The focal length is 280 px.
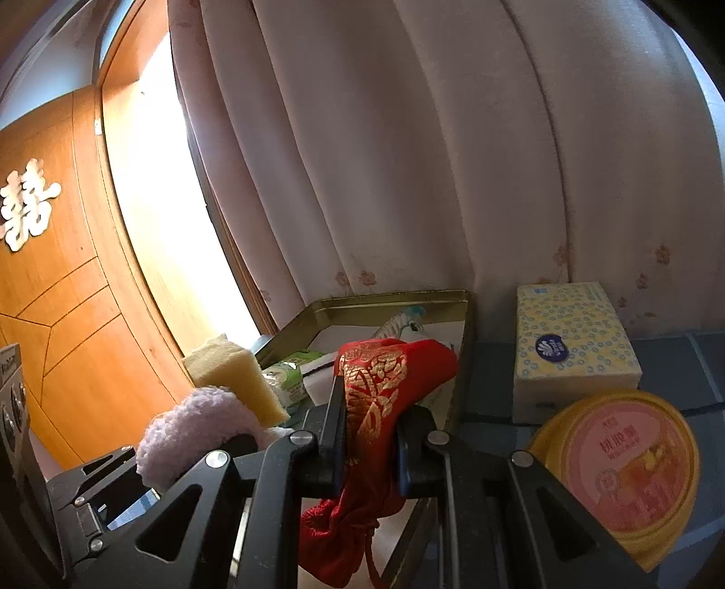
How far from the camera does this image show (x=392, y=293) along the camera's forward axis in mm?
299

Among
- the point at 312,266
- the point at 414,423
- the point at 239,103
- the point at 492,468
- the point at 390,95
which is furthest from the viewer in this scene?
the point at 312,266

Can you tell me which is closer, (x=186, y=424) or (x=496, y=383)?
(x=186, y=424)

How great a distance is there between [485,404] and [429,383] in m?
0.12

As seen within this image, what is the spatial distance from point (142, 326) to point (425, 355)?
3.647 ft

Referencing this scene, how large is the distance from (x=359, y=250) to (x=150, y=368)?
1.01 m

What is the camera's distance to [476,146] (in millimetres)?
177

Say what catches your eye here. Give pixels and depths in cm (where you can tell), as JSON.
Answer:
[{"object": "pink lid", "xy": [623, 471]}, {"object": "patterned yellow tissue box", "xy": [573, 347], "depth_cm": 14.7}]

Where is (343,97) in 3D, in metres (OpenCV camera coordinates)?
(-0.017, -0.177, 0.181)

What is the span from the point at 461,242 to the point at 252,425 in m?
0.22

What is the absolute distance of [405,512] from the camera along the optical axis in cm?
13.5

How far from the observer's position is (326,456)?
72 mm

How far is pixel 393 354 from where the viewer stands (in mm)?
110

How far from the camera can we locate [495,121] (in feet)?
0.52

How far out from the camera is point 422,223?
239 millimetres

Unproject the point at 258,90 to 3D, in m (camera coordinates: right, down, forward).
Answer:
(-0.105, -0.219, 0.198)

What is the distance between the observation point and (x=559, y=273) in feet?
0.71

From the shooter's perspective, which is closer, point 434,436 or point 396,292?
point 434,436
